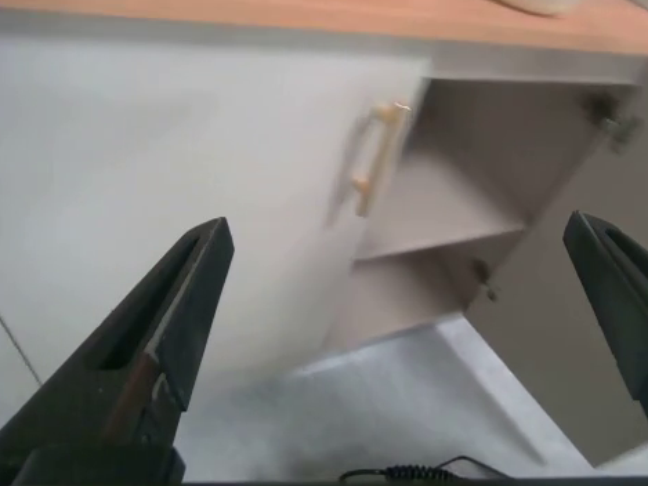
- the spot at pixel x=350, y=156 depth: 43.3 centimetres
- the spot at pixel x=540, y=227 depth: 80.4 centimetres
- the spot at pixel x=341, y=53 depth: 33.2 centimetres
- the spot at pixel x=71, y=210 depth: 35.9 centimetres
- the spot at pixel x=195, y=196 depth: 39.7 centimetres
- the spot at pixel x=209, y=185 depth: 39.3 centimetres
